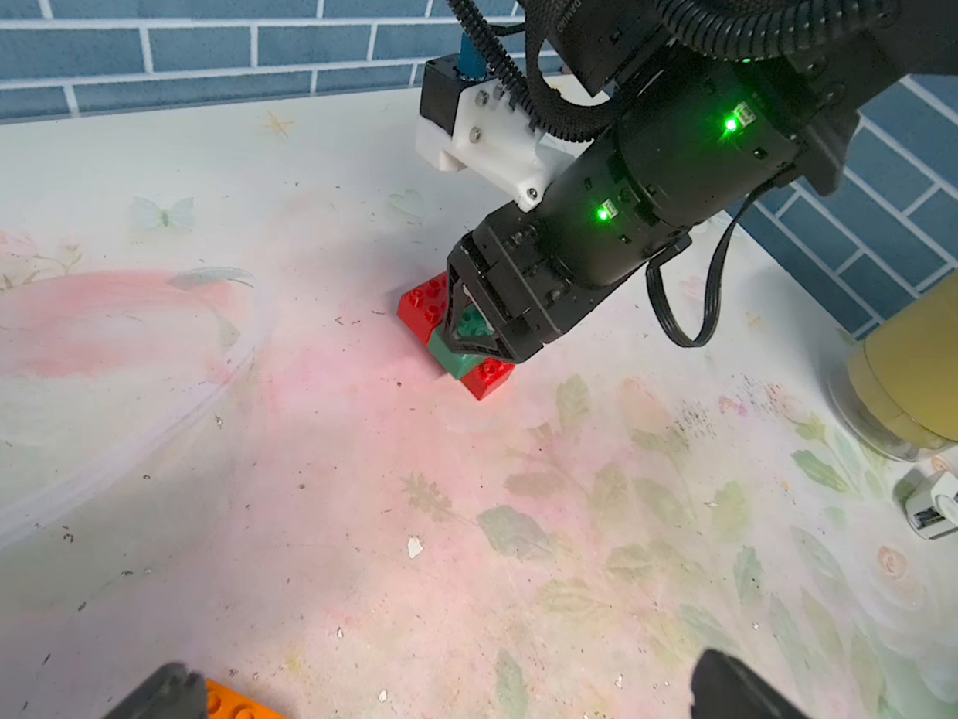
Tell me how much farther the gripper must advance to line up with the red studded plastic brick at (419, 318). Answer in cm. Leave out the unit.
27.0
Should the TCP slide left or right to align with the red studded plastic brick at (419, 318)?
left
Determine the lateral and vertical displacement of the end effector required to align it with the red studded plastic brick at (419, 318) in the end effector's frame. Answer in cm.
1.9 to the left; 4.2 down
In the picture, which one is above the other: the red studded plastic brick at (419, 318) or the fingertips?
the red studded plastic brick at (419, 318)
